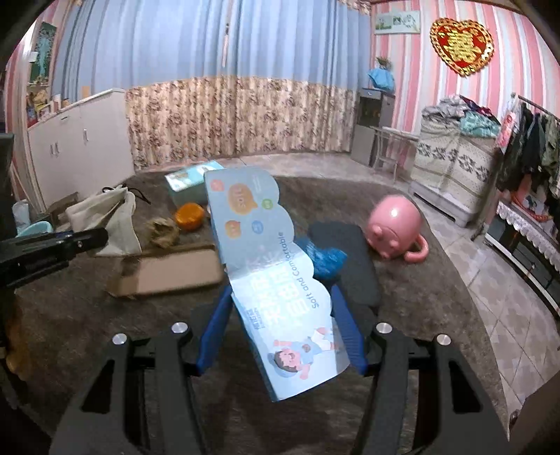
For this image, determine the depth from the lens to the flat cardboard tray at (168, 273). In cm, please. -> 23.9
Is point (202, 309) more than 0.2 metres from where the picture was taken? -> no
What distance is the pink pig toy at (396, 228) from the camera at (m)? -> 0.259
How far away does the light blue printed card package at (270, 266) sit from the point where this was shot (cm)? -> 13.8
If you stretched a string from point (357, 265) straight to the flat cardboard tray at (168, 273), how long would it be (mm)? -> 233
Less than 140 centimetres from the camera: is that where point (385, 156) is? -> no
